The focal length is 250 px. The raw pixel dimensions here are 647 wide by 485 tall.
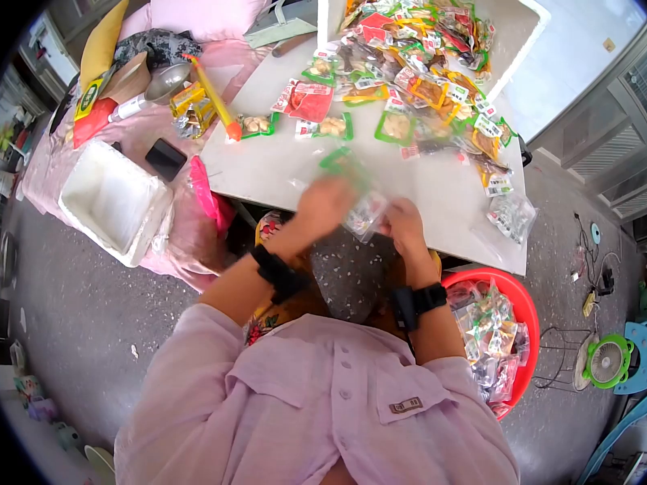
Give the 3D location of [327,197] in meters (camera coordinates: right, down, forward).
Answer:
(0.006, -0.065, 0.357)

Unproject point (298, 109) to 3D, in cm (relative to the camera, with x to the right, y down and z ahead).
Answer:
(-6.0, -30.3, 50.4)

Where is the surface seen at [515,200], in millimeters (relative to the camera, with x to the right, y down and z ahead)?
(450, -101, 450)

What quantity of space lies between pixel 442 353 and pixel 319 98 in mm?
574

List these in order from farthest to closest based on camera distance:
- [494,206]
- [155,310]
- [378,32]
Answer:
[155,310] → [378,32] → [494,206]

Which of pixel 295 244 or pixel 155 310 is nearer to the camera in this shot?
pixel 295 244

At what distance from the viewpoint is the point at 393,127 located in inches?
19.78

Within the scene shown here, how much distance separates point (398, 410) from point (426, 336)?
0.532 ft

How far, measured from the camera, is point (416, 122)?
1.643ft

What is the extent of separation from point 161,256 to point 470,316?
2.969 feet

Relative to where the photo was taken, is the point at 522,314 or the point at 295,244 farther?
the point at 522,314

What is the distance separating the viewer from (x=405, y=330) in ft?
1.16

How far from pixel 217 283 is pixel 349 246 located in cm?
65.7

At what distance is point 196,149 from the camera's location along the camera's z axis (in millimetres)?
544

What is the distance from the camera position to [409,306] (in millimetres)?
343

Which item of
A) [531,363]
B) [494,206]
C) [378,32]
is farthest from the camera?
[531,363]

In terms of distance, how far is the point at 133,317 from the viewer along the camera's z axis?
872mm

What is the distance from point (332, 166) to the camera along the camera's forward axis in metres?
0.46

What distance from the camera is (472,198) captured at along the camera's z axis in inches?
18.35

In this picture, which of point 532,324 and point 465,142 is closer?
point 465,142

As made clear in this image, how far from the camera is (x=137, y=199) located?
0.47m

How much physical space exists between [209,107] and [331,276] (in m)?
0.69

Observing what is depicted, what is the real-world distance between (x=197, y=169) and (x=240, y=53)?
531mm
